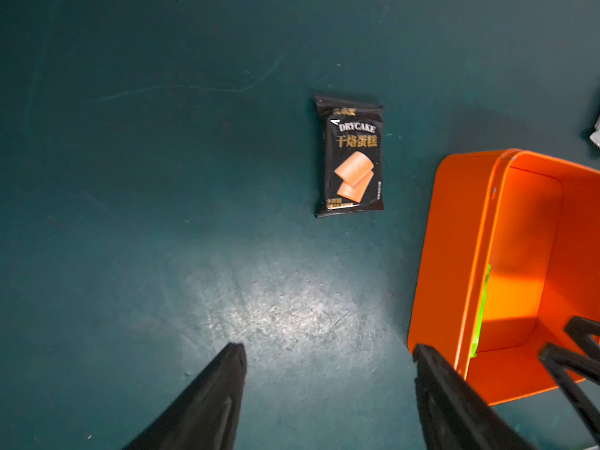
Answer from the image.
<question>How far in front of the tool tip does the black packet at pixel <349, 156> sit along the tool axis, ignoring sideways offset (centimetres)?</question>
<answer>About 10.6 cm, forward only.</answer>
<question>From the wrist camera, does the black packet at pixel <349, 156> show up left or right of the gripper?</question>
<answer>Looks like right.</answer>
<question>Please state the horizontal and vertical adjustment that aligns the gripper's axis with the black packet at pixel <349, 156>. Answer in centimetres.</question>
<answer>Shift 1.3 cm to the right and 4.7 cm up.</answer>
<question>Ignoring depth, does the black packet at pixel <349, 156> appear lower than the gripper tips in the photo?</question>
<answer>No.</answer>
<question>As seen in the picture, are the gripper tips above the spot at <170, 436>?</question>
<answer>Yes.</answer>
